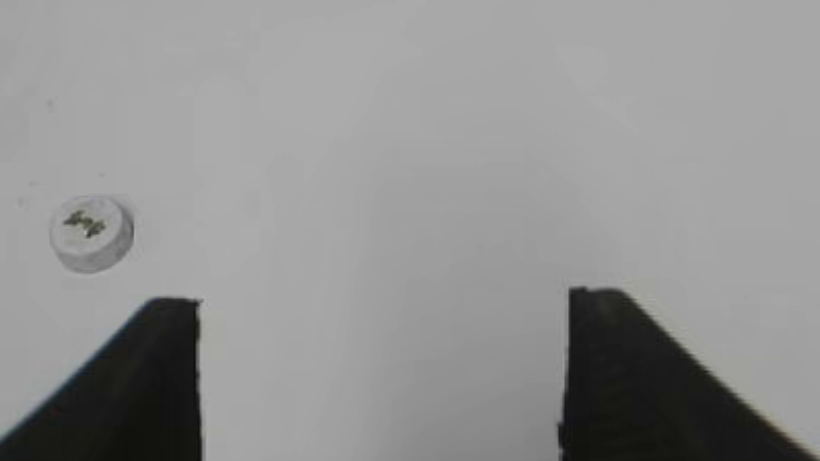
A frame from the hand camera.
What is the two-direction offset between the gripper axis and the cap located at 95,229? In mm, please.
108 left; 114 down
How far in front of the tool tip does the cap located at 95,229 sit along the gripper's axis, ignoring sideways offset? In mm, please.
248
